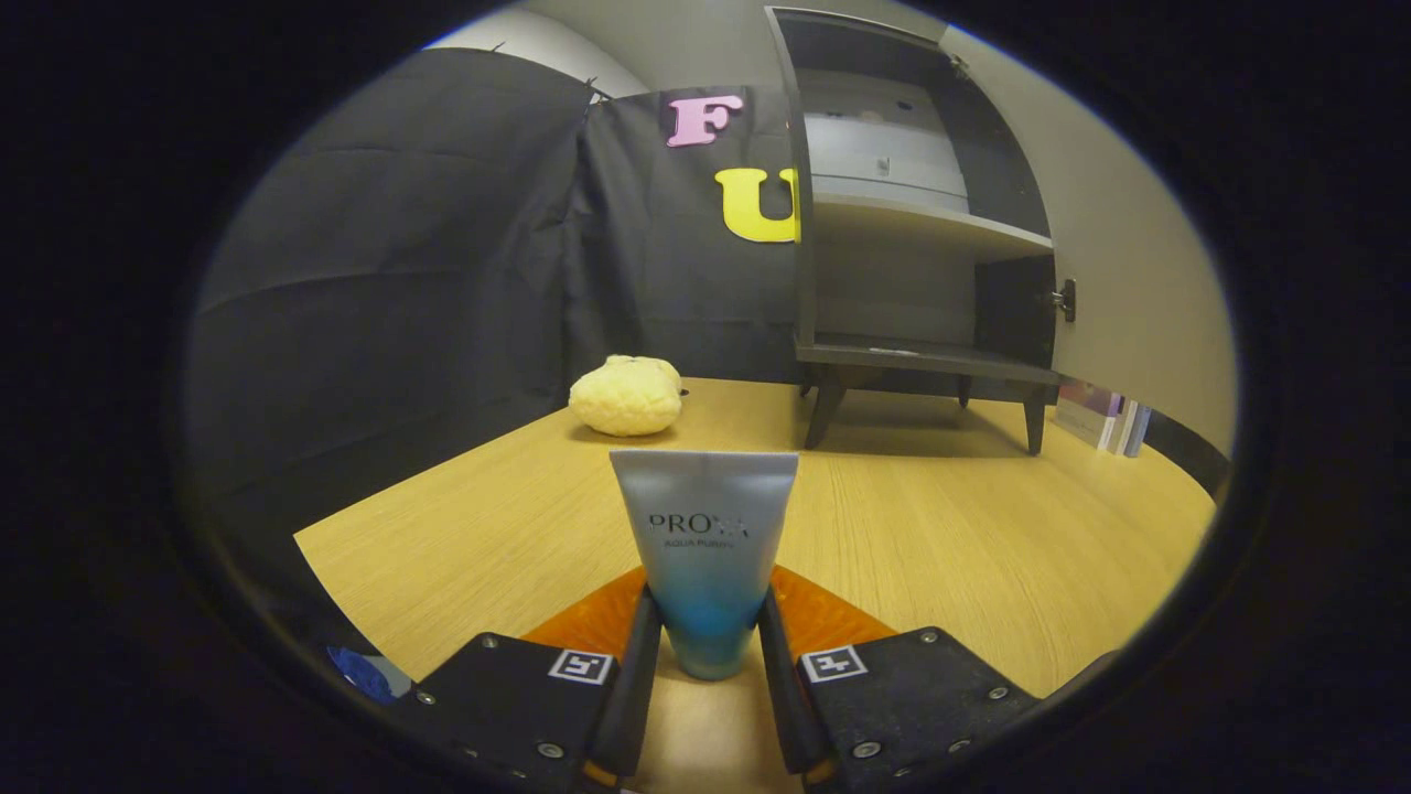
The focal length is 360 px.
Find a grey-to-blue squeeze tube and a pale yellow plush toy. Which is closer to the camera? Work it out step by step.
Grey-to-blue squeeze tube: at (706, 551), depth ≈ 9.6 cm
Pale yellow plush toy: at (626, 395), depth ≈ 39.3 cm
Depths: 9.6 < 39.3
Answer: grey-to-blue squeeze tube
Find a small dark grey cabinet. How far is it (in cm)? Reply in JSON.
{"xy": [915, 276], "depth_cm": 51.1}
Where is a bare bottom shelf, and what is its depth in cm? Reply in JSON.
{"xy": [926, 355], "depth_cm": 34.1}
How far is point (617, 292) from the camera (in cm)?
86.9
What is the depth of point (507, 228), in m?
0.693
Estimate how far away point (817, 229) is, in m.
0.427
